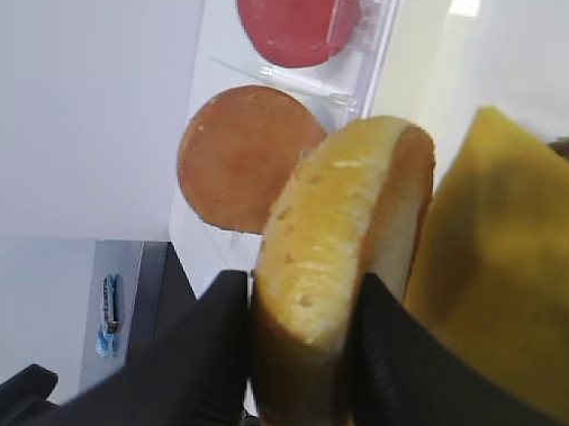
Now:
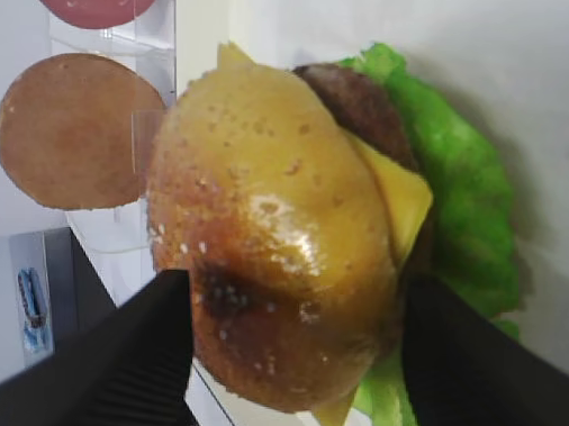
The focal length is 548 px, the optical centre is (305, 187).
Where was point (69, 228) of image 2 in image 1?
[168, 244]
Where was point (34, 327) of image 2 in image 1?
[109, 332]
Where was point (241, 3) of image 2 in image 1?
[450, 66]
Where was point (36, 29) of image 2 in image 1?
[183, 56]
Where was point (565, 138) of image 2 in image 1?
out of view
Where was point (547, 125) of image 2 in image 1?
out of view
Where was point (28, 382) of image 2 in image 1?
on the gripper
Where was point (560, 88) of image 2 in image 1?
out of view
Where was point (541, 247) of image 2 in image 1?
out of view
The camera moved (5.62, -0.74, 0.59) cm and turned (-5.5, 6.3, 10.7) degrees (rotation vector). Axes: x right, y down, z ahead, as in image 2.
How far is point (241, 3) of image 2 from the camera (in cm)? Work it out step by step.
Same point in image 1: (450, 66)
Lens distortion: small
Corrected for the turn = (450, 66) rotated by (5.5, -6.3, -10.7) degrees = (361, -7)
Disparity in x = 361 − 241 = 120 px
Pixels from centre = 361 − 305 = 56 px
Depth = (focal length × move right − pixels from centre × move ahead) / disparity = (548 × 5.62 − 56 × 0.59) / 120 = (3079.76 − 33.04) / 120 = 3046.72 / 120 = 25.4 cm
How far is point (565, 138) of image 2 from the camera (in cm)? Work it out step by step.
Same point in image 1: out of view, so can't triangulate
Depth by eye ≈ 12.9 cm
